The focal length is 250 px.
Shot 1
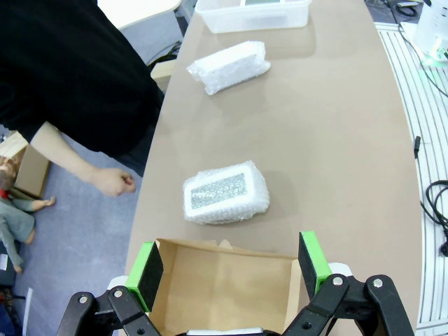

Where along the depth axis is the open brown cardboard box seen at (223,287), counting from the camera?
17.1 inches.
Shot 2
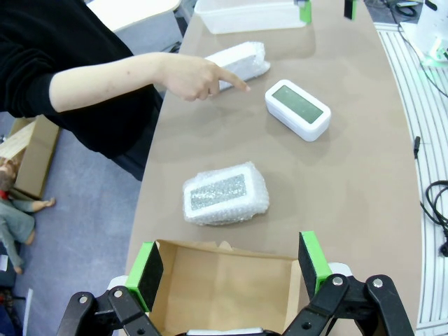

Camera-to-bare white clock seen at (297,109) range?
18.9 inches.
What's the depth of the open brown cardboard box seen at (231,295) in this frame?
16.8 inches.
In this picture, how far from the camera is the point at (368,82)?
20.0 inches.
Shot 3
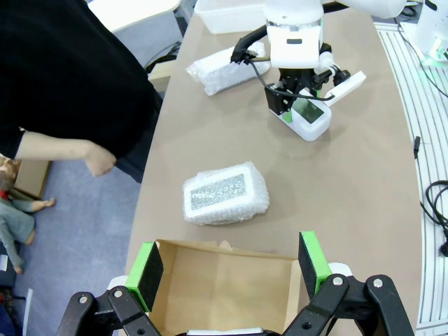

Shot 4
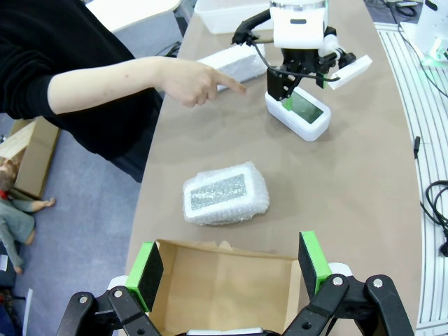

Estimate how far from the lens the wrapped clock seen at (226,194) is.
17.1 inches.
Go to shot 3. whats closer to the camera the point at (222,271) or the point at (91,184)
The point at (222,271).
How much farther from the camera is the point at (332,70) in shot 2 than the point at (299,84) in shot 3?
5.5 inches.
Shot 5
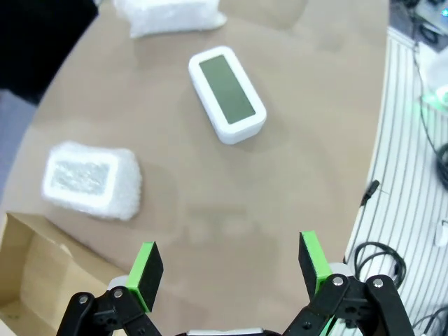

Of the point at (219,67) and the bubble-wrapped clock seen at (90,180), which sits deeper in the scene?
The point at (219,67).
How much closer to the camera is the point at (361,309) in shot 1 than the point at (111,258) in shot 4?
59.5 inches.
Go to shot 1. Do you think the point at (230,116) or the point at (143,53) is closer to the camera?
The point at (230,116).
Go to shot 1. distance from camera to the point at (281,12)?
22.6 inches.
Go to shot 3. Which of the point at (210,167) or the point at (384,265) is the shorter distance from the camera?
The point at (384,265).
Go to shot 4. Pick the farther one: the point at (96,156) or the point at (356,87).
The point at (96,156).
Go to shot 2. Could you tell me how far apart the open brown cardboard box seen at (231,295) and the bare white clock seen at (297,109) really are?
14.8 inches.
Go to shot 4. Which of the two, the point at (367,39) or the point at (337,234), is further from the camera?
The point at (367,39).
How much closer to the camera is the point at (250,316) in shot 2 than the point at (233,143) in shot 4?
5.5 inches.
